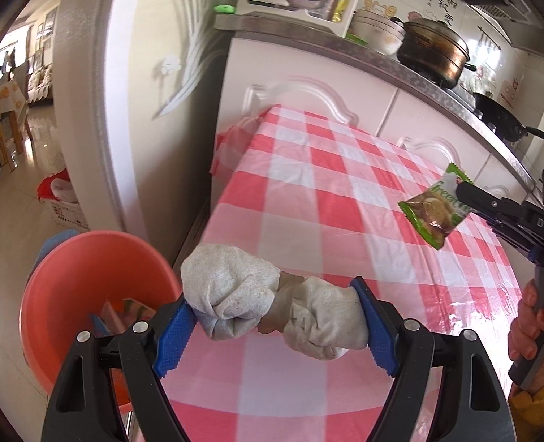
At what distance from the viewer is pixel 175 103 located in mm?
413

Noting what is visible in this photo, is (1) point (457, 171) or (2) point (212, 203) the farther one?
(2) point (212, 203)

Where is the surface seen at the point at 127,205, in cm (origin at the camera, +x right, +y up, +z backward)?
(-25.2, 2.8, -32.7)

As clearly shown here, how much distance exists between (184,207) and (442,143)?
0.83m

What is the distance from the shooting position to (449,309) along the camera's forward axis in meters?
0.17

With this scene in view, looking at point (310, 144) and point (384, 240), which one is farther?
point (310, 144)

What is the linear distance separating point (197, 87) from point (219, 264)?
577 mm

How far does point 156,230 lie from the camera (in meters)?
0.55

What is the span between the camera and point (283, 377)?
0.11m

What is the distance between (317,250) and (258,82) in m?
0.43

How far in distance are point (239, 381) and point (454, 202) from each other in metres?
0.21

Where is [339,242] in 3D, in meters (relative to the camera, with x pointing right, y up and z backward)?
(0.064, -0.020, -0.206)

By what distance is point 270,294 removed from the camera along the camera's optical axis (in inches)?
3.59

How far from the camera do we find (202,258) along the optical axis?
3.64 inches

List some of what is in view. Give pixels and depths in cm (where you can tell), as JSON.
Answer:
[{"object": "red-checked table", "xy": [349, 207], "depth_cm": 24.8}, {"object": "glass partition", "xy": [151, 74]}, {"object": "pot", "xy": [434, 54]}, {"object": "wrapper", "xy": [436, 209], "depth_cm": 15.2}, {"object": "orange bin", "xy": [79, 279]}, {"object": "small basket", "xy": [61, 200]}]

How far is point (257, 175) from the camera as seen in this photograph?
25.1 cm

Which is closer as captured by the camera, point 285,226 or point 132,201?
point 285,226

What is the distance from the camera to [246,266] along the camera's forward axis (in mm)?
96
